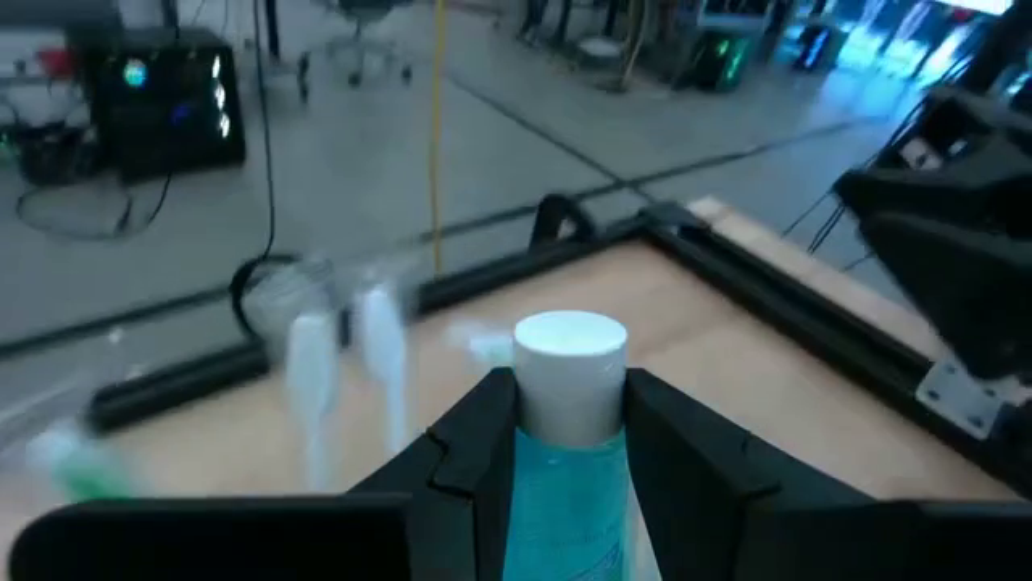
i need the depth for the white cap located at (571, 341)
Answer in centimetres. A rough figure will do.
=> Around 10 centimetres.
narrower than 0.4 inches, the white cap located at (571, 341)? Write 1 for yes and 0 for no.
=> 0
